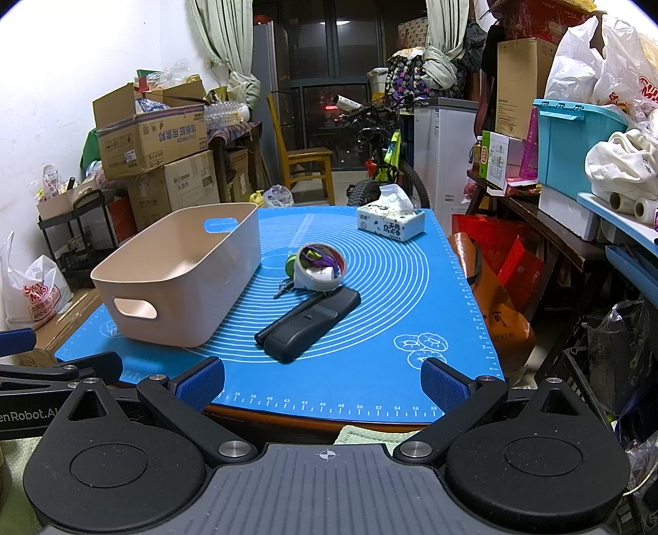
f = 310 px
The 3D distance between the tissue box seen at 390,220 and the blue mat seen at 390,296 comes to 22.9 cm.
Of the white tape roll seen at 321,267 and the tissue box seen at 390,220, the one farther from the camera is the tissue box.
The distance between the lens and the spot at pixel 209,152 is 130.9 cm.
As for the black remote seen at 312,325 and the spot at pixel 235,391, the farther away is the black remote seen at 312,325.
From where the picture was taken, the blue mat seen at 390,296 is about 47.0 cm away.
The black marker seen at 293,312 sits 42.7 cm from the camera.
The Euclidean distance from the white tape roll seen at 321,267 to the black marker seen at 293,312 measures 9.5 cm.
